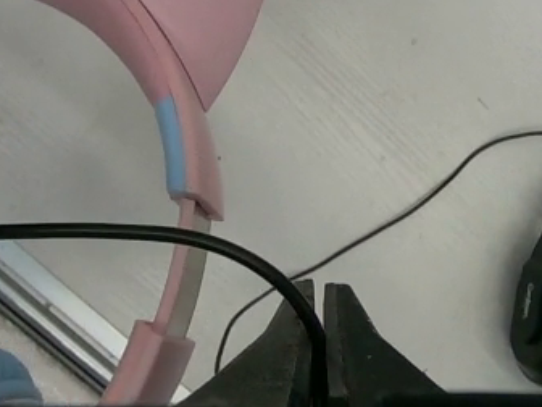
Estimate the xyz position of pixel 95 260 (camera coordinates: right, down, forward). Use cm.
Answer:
(-11.0, 3.6, 41.1)

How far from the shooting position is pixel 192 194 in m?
0.138

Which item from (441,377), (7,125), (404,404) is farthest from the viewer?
(441,377)

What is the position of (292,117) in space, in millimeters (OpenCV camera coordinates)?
(15, -55, 408)

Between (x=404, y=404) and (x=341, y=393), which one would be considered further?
(x=341, y=393)

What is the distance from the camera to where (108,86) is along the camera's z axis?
1.312 feet

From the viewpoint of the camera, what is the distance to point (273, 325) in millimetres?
111

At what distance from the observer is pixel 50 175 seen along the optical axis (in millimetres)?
404

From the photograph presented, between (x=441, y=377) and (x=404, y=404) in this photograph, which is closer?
(x=404, y=404)

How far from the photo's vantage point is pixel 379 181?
1.361 feet

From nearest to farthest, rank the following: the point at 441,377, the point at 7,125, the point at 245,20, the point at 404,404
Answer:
the point at 404,404, the point at 245,20, the point at 7,125, the point at 441,377

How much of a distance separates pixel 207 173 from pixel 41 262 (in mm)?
297

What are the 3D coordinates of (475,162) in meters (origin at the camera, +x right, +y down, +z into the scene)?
(0.137, -0.028, 0.417)

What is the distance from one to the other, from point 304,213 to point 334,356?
319 mm

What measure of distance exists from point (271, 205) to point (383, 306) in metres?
0.101

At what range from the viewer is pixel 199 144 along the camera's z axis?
141mm

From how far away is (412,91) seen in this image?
410 millimetres

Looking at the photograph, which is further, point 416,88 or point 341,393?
point 416,88

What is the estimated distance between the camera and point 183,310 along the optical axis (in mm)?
138

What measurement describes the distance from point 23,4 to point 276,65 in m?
0.157

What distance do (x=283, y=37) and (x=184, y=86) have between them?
10.61 inches

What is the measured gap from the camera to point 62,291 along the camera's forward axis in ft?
1.349

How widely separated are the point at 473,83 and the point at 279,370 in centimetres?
36.2
